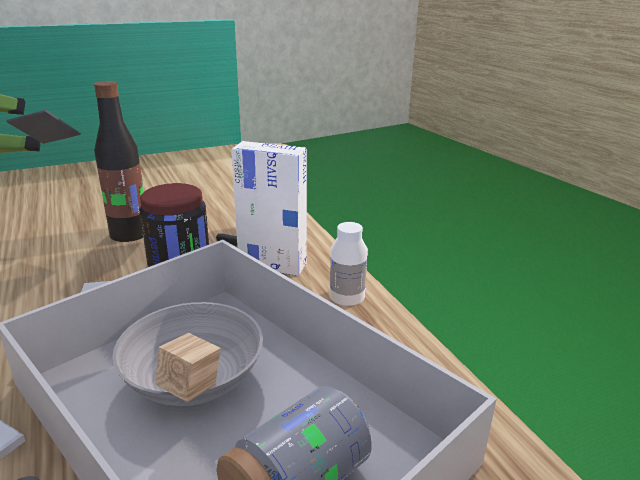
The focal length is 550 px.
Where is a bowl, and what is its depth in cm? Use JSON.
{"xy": [198, 322], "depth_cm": 60.5}
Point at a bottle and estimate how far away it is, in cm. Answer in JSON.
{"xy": [117, 167], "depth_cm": 78.3}
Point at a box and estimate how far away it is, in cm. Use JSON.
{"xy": [271, 204], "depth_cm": 71.6}
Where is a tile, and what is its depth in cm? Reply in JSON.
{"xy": [43, 126], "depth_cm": 75.4}
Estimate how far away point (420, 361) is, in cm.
48.7
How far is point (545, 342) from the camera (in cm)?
208.7
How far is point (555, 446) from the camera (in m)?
1.64
